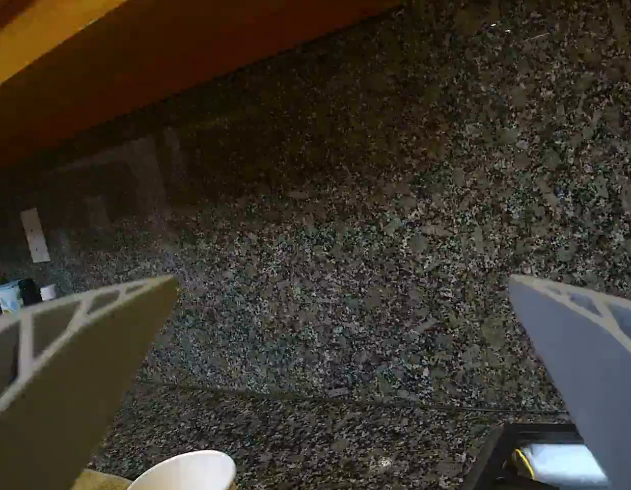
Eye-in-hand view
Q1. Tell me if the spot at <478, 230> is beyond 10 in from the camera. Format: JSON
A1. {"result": true}

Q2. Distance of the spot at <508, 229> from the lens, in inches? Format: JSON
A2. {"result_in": 19.4}

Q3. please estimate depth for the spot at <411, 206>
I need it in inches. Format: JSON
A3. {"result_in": 21.4}

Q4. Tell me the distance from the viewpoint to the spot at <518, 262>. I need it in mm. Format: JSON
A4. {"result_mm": 497}

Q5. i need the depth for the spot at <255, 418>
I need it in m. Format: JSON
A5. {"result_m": 0.702}

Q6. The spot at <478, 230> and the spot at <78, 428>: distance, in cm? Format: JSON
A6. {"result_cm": 47.6}

